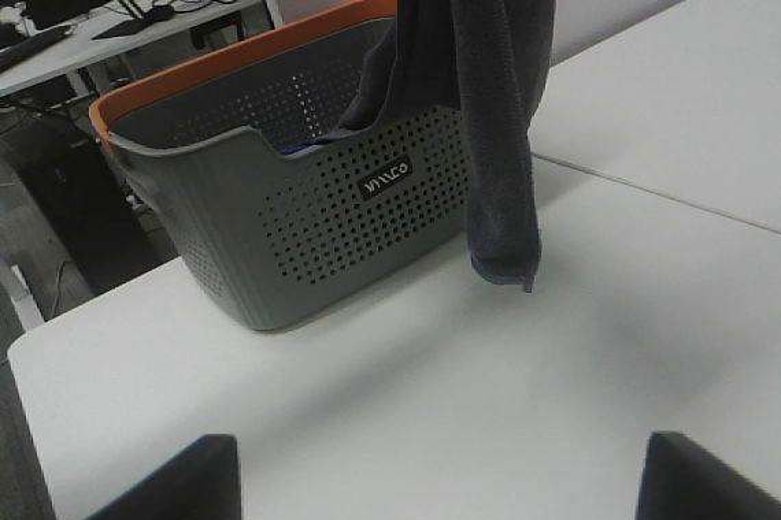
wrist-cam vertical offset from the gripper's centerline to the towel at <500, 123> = Up by 35 millimetres
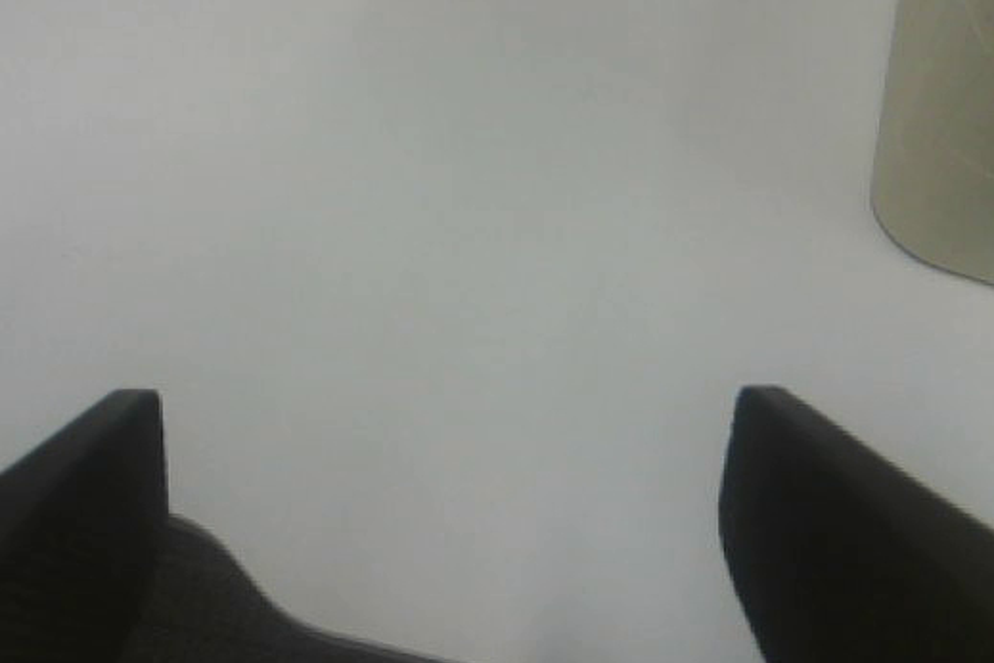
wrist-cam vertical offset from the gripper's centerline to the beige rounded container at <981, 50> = Up by 9 millimetres
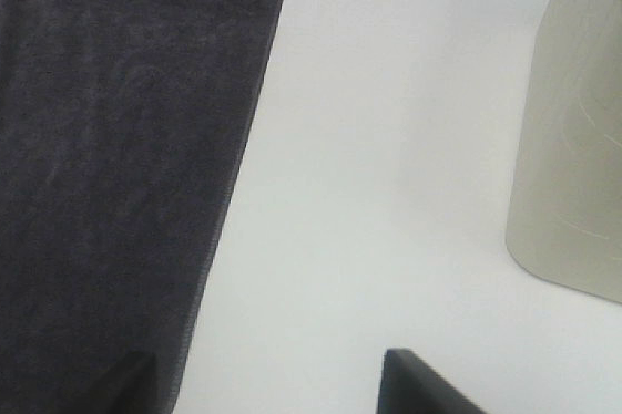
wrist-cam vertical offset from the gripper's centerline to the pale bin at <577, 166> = Up by 4 millimetres
